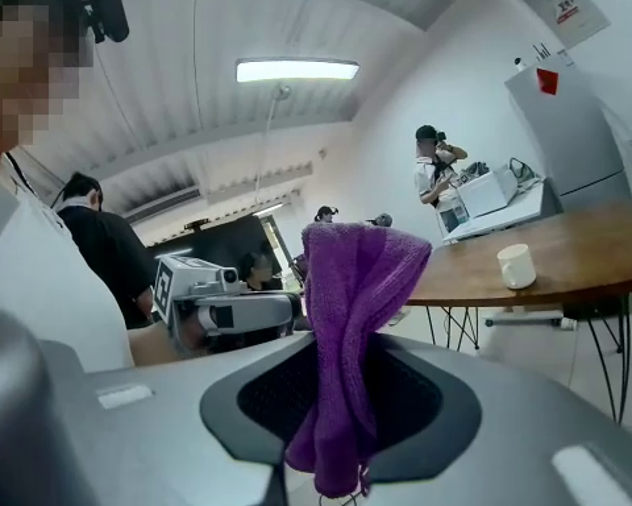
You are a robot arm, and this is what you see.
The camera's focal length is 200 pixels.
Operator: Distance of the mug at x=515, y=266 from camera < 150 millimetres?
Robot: no
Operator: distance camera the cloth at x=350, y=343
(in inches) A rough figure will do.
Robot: approximately 4 inches
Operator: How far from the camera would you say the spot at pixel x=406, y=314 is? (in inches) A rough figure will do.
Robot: approximately 79 inches
